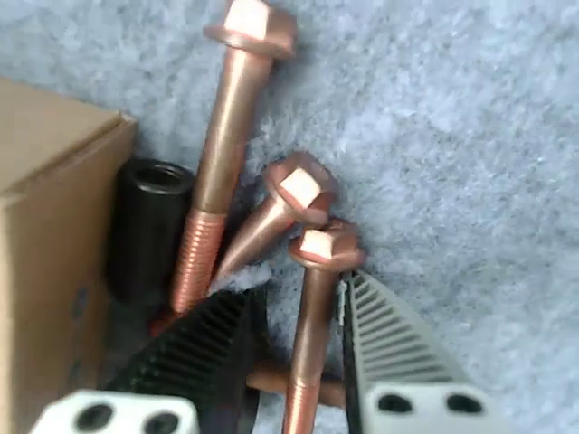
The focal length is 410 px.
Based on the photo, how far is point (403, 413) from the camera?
76mm

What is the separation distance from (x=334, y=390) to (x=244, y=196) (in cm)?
7.2

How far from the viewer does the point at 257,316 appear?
12.1 cm

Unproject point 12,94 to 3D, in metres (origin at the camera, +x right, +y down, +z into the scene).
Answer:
(-0.059, -0.026, 0.087)

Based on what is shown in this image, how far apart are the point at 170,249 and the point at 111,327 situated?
4.8 cm

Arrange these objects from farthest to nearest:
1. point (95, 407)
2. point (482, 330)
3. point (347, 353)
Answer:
point (482, 330)
point (347, 353)
point (95, 407)

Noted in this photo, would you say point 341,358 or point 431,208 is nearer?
point 431,208

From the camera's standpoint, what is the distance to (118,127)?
3.65 inches

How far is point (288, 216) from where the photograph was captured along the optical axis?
0.327 ft

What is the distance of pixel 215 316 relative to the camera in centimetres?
10.5

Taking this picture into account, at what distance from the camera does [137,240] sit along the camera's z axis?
0.099m

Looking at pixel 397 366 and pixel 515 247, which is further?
pixel 515 247

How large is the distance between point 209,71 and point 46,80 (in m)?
0.038

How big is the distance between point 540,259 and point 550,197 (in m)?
0.020

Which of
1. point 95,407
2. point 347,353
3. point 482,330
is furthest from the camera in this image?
point 482,330

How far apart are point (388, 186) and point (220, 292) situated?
5.4 centimetres

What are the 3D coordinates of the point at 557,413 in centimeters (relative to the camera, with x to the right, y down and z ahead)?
(10.0, 7.3, 15.1)

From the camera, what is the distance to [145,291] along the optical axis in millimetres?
107

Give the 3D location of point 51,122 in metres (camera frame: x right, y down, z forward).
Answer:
(-0.046, -0.019, 0.080)

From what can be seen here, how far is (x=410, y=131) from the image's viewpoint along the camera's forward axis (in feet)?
0.331

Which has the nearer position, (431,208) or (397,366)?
(397,366)

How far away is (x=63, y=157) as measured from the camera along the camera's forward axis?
70 mm

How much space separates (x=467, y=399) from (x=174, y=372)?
0.059 meters
